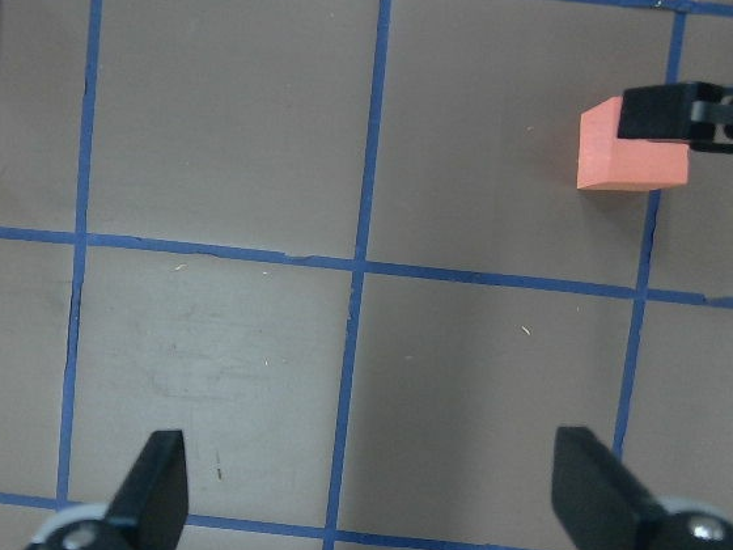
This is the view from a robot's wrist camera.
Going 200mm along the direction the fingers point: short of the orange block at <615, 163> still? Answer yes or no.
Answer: Yes
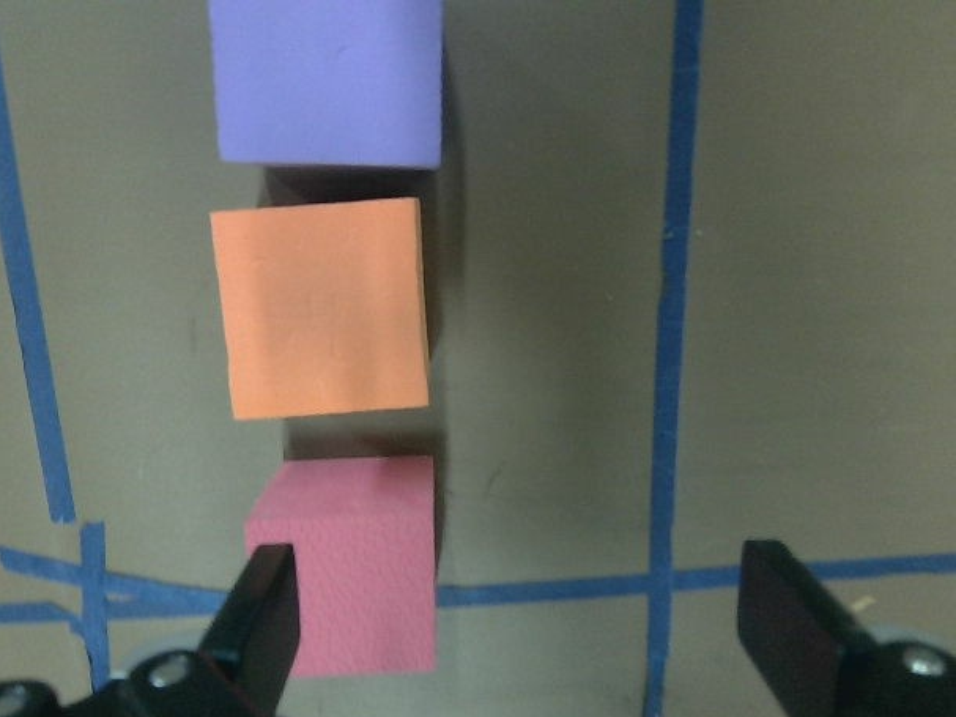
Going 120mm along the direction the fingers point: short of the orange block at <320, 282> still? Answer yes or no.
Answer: No
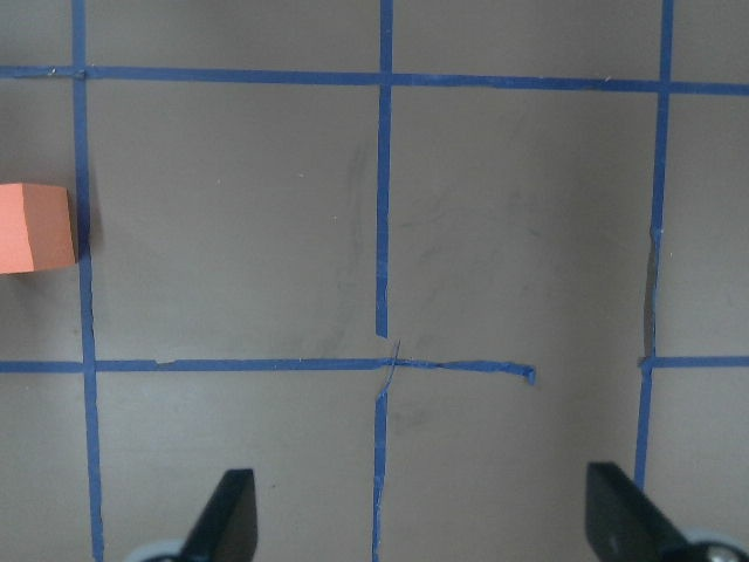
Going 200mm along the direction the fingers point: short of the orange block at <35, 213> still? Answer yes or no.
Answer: Yes
